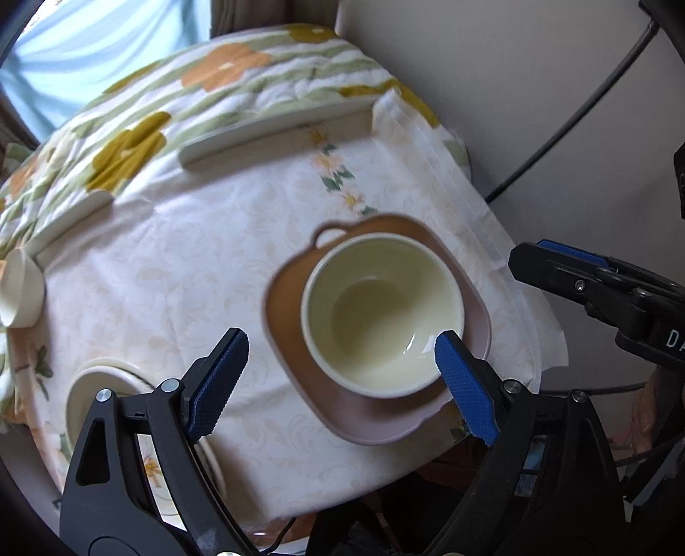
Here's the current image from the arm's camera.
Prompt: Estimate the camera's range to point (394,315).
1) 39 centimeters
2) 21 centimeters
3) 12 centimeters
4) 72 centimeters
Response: 2

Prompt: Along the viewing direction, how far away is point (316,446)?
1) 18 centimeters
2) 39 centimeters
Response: 1

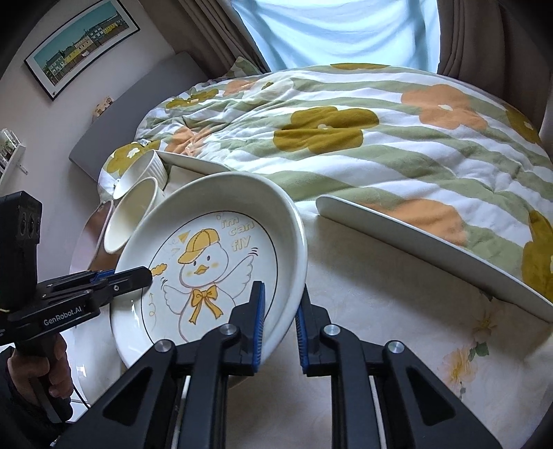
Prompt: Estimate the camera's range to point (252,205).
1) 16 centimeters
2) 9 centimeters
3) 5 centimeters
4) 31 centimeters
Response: 1

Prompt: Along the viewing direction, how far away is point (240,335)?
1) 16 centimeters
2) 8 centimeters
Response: 2

